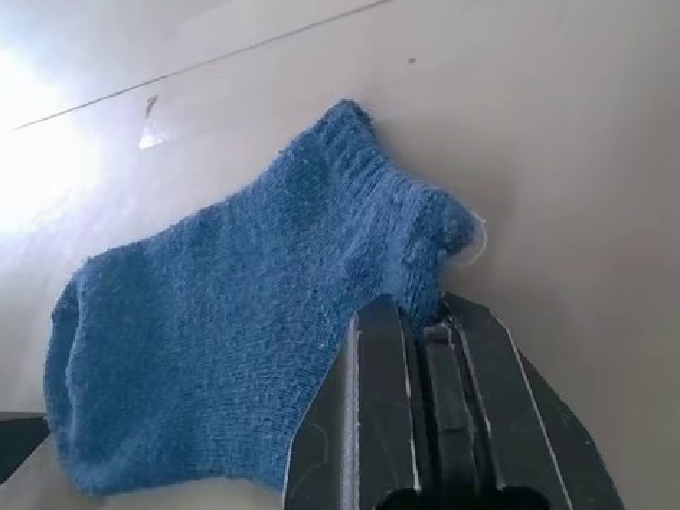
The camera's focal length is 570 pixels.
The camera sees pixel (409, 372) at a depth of 2.8 inches.
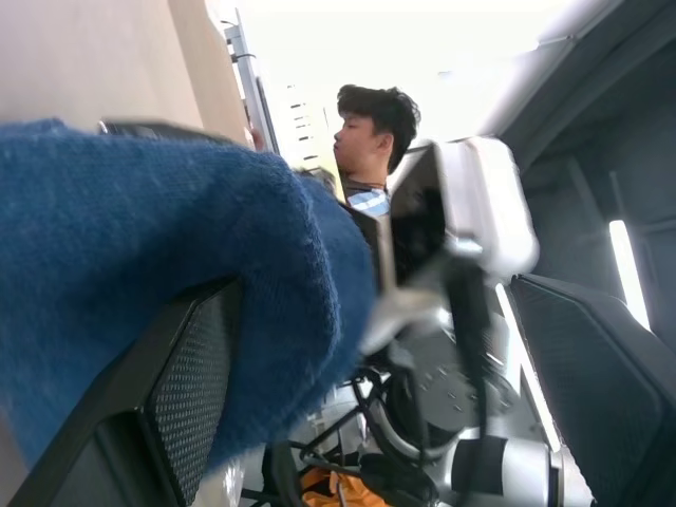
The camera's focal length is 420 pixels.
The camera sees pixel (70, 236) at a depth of 3.1 inches.
